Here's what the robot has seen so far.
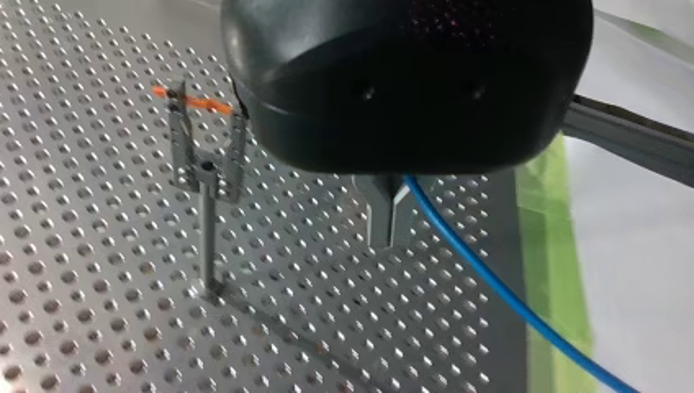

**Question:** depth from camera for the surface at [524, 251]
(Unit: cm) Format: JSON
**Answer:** {"result_cm": 41}

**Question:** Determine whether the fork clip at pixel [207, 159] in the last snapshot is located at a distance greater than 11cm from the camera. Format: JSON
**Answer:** {"result": true}

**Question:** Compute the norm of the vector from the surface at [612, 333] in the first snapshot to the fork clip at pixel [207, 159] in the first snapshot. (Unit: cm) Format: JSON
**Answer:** {"result_cm": 33}

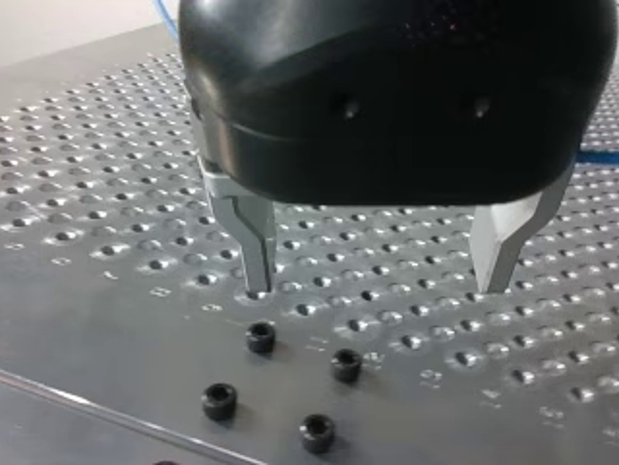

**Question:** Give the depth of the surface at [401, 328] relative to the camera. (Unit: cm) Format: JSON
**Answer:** {"result_cm": 21}

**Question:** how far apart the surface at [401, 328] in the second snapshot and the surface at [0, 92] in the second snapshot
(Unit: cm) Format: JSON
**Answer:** {"result_cm": 28}

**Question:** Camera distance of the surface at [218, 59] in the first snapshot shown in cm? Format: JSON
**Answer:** {"result_cm": 45}

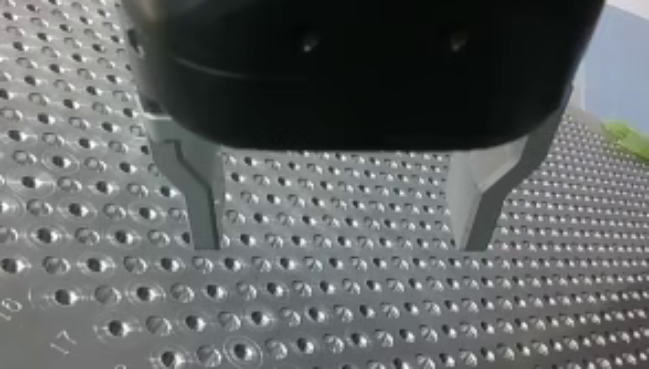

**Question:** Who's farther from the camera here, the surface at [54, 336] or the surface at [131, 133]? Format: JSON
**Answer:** {"result": "surface at [131, 133]"}

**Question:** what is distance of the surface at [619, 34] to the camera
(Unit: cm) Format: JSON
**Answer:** {"result_cm": 111}

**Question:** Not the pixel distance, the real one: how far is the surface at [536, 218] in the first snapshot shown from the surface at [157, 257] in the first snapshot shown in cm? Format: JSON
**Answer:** {"result_cm": 31}

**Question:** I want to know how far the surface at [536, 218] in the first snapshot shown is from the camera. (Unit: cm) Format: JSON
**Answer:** {"result_cm": 43}

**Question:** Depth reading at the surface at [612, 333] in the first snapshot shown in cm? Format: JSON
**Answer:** {"result_cm": 38}

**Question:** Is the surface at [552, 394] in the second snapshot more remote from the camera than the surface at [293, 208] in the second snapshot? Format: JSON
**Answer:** {"result": false}

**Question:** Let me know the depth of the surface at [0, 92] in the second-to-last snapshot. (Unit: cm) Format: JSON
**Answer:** {"result_cm": 36}

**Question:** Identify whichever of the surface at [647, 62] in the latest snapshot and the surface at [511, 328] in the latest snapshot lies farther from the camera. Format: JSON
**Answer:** {"result": "surface at [647, 62] in the latest snapshot"}

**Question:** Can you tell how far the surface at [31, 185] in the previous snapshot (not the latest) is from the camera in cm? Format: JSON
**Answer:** {"result_cm": 27}

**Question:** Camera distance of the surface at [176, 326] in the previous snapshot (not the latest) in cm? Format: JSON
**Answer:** {"result_cm": 20}

